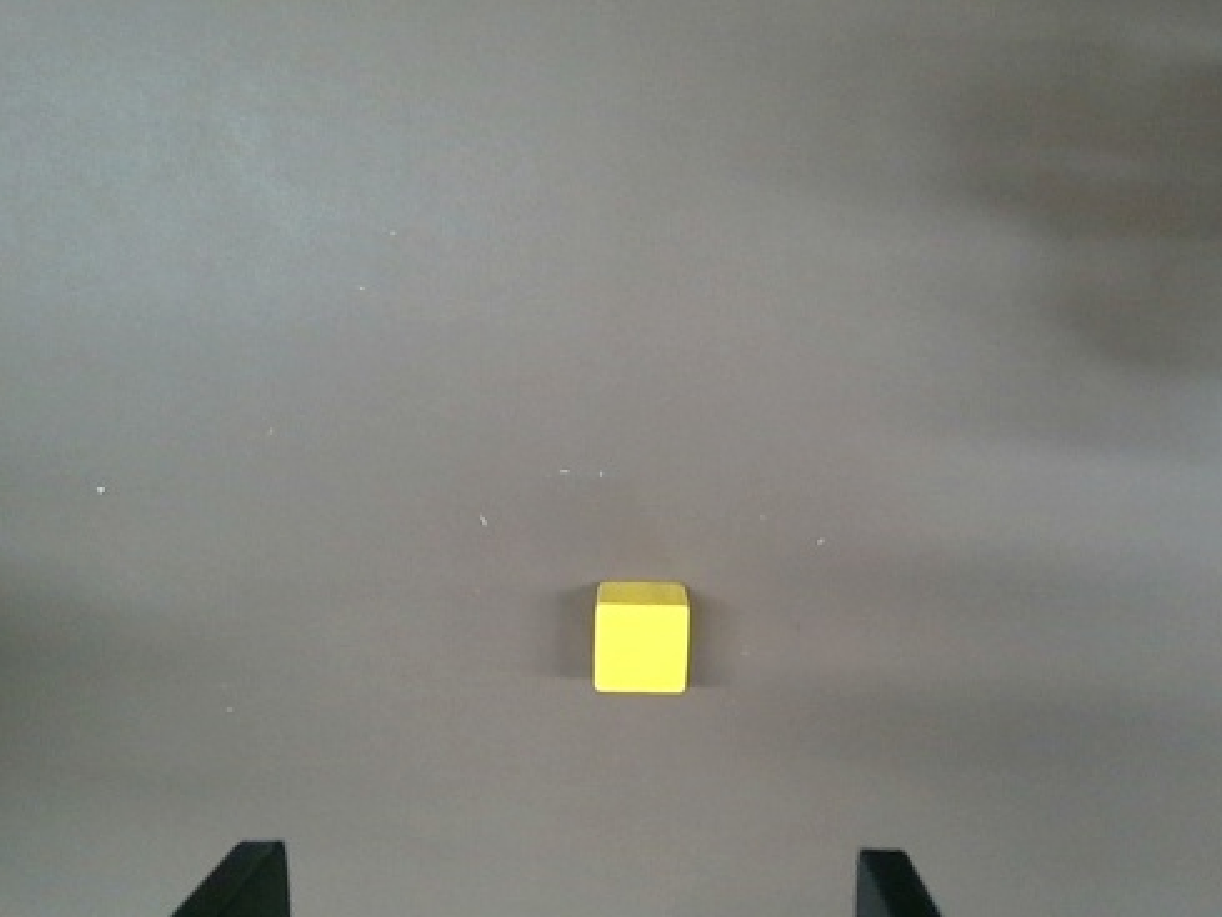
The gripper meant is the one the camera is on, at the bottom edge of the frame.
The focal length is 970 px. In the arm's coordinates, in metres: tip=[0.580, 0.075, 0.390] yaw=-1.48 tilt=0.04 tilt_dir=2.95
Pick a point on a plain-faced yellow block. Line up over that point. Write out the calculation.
Plain-faced yellow block: at (643, 618)
Where the gripper would land: (628, 516)
Error right in the picture ≈ 0.008 m
Error up in the picture ≈ -0.048 m
Picture right, in the arm's axes = (cos(yaw), sin(yaw)) = (cos(-1.48), sin(-1.48)) = (0.091, -0.996)
Picture up, in the arm's axes = (-sin(yaw), cos(yaw)) = (0.996, 0.091)
Move = error right × picture right + error up × picture up = 0.008 × (0.091, -0.996) + (-0.048) × (0.996, 0.091) = (-0.047, -0.012) m
Target = tip + move = (0.580, 0.075) + (-0.047, -0.012) = (0.533, 0.063) m
Length of the move = √((-0.047)² + (-0.012)²) = 0.049 m
Lined up before moving (within 0.02 m)? 0.049 ≥ 0.02, so no
